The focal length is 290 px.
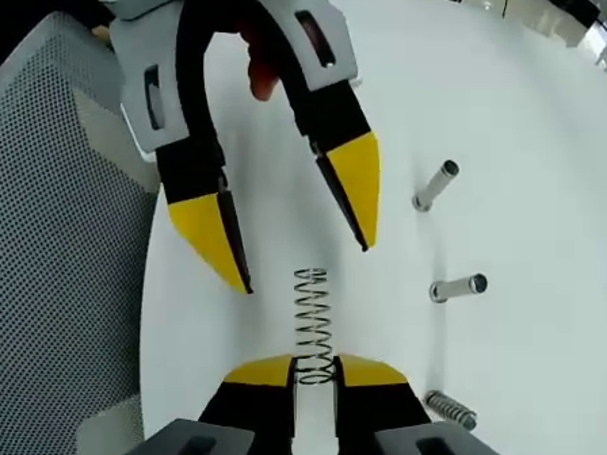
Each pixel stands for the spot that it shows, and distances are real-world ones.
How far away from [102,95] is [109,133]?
37mm

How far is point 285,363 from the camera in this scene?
0.10 m

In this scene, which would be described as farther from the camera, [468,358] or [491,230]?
[491,230]

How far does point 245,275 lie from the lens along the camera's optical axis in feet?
0.38

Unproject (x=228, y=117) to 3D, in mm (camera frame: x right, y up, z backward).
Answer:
(-70, 104, -250)

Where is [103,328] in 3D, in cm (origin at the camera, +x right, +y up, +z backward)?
(-17.3, -8.6, -19.4)

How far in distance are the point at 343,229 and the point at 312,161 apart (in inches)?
2.45

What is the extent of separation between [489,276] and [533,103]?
254 mm

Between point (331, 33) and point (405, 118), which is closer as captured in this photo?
point (331, 33)

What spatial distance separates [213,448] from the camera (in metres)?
0.05

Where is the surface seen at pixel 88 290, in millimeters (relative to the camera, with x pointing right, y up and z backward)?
(-177, -51, -184)

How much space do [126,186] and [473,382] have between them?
339mm

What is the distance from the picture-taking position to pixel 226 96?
0.26m

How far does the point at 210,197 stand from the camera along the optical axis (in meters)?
0.10

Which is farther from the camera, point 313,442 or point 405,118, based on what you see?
point 405,118

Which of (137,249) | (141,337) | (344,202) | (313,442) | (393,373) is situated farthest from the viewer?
(137,249)

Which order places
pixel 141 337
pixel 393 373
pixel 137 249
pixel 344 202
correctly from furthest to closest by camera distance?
pixel 137 249, pixel 141 337, pixel 344 202, pixel 393 373

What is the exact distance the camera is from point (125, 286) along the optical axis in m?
0.22

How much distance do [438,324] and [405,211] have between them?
90 mm

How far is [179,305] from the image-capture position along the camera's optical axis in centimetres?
19.8

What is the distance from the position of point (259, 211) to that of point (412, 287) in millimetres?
128

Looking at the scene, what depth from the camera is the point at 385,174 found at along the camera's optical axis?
22.5cm

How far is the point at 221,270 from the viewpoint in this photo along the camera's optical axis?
112 mm
